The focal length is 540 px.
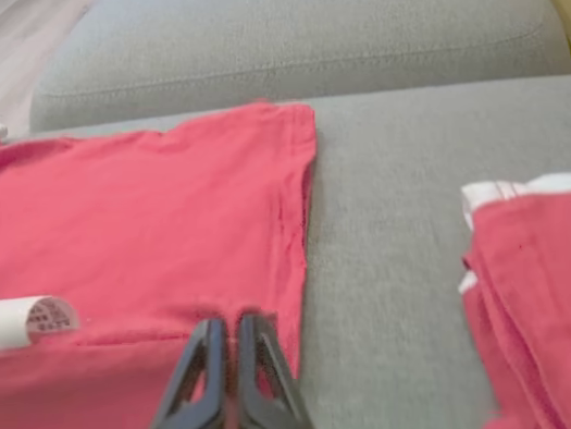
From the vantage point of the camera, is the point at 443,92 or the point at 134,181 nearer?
the point at 134,181

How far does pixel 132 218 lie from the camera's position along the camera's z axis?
272 mm

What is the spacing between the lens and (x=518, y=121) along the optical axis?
31.9 cm

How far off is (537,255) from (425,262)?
0.053m

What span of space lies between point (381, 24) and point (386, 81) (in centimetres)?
5.3

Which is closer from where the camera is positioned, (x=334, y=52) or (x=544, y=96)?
(x=544, y=96)

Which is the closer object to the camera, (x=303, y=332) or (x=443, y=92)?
(x=303, y=332)

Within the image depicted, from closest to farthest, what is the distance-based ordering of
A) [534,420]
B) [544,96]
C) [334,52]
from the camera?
1. [534,420]
2. [544,96]
3. [334,52]

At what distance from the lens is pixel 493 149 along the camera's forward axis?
29.5cm

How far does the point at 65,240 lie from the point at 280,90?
0.303m

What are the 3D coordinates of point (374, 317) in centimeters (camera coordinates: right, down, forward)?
(3.4, 4.0, 21.0)

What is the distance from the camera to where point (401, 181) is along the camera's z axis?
0.279 metres

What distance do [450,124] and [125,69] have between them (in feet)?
1.153

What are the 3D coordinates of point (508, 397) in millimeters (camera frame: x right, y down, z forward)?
(71, 58, 172)

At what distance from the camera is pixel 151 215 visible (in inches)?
10.70

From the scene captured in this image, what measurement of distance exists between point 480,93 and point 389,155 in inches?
3.92

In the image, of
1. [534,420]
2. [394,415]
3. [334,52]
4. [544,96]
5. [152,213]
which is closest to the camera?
[534,420]

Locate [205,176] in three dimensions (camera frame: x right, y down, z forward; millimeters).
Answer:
(-44, -20, 295)

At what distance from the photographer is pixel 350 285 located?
0.224 meters

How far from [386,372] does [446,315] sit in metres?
0.035

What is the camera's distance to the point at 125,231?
263 millimetres

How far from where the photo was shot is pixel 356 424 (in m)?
0.176

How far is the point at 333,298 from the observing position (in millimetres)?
219
